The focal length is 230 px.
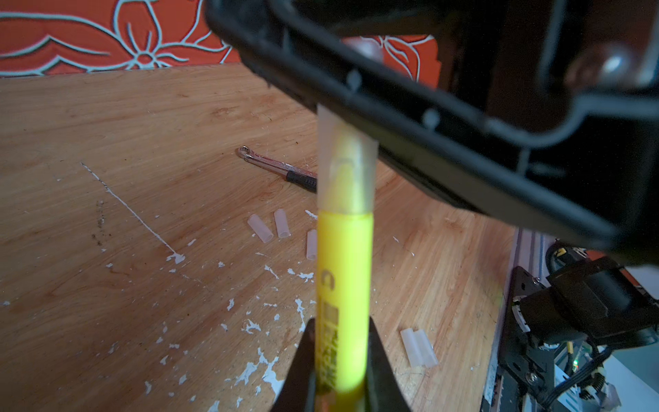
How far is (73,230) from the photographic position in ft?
0.781

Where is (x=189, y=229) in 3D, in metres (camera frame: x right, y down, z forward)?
(-0.176, 0.035, 0.278)

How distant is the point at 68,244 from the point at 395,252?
383mm

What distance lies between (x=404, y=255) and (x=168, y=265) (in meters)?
0.310

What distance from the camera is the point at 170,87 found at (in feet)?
1.392

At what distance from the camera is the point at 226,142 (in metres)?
0.385

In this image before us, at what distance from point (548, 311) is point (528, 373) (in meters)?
0.080

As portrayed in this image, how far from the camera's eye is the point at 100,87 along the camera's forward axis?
0.367 metres

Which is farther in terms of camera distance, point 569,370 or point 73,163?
point 569,370

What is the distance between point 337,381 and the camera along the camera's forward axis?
0.062m

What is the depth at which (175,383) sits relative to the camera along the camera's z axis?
0.641 ft

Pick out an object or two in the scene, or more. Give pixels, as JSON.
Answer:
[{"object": "yellow pen", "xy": [344, 271]}]

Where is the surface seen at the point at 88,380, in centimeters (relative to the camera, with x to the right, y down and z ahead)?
(-19.3, 13.3, 18.1)

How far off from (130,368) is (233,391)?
8.6cm

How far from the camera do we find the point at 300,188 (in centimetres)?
37.6

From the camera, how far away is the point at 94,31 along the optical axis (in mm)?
380

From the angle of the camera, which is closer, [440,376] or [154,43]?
[440,376]

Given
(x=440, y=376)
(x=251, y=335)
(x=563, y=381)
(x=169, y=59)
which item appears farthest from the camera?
(x=169, y=59)
